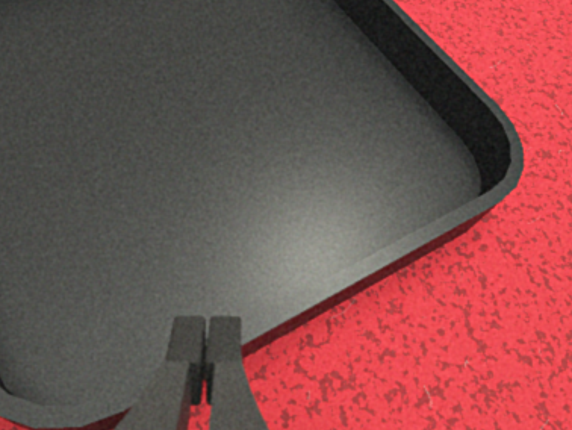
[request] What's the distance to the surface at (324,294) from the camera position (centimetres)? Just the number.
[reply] 20.9
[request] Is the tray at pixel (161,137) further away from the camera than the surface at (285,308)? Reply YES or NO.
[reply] YES
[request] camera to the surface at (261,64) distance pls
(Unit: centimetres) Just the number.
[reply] 30.4
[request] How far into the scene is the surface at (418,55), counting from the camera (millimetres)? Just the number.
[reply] 304
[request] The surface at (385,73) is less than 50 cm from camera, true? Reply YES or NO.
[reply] YES
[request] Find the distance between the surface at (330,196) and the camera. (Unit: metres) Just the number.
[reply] 0.269
